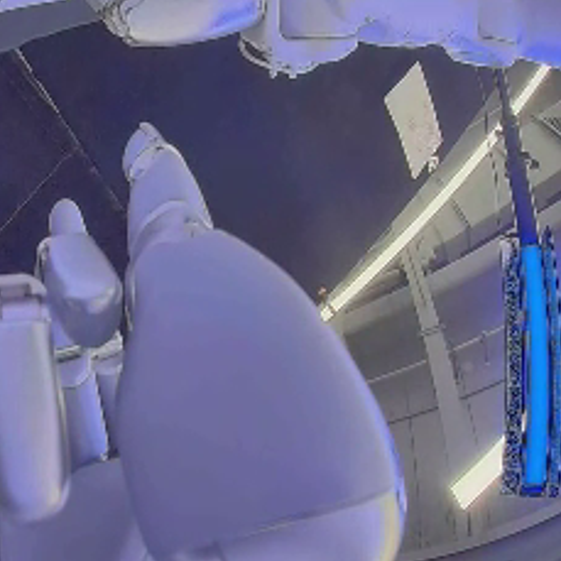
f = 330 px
Input: the depth at point (336,177)?
a. 115 cm
b. 177 cm
Output: a.
Input: the depth at point (241,165)?
a. 66 cm
b. 160 cm
c. 251 cm
d. 103 cm
Output: d.
Input: the depth at point (425,434)?
a. 55 cm
b. 120 cm
c. 574 cm
d. 262 cm
Output: d.
Input: the depth at point (415,542)?
a. 304 cm
b. 150 cm
c. 433 cm
d. 213 cm
Output: d.
Input: the depth at point (204,175)?
a. 99 cm
b. 51 cm
Output: a.
Input: the depth at point (35,135)?
a. 68 cm
b. 114 cm
Output: a.
Input: Find the depth of point (106,86).
a. 79 cm
b. 164 cm
c. 38 cm
Output: a.
Input: How far off is point (204,175) from point (241,165)?
a. 8 cm
b. 12 cm
c. 19 cm
Output: b.
